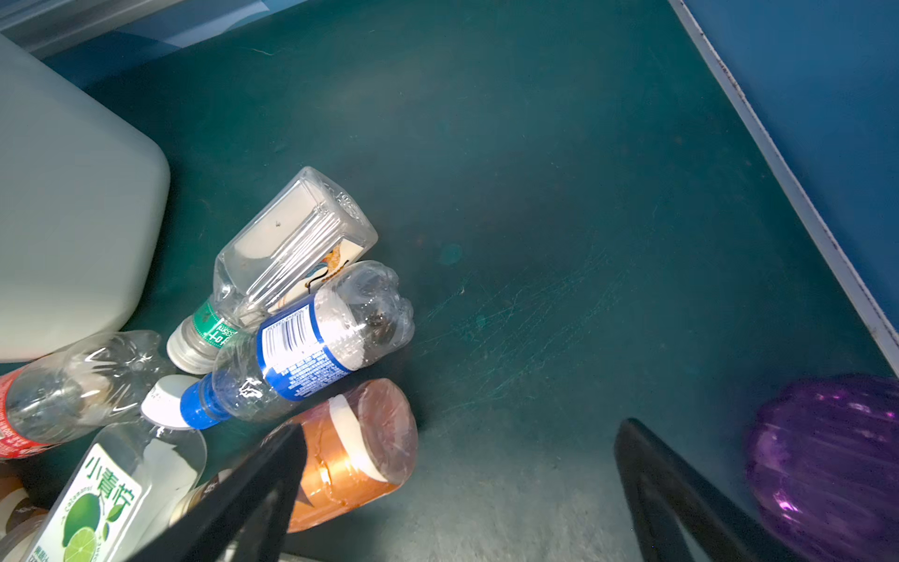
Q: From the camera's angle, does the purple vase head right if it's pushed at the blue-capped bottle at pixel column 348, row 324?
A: No.
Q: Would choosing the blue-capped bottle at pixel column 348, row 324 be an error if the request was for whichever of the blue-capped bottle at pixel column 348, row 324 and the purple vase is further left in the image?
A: No.
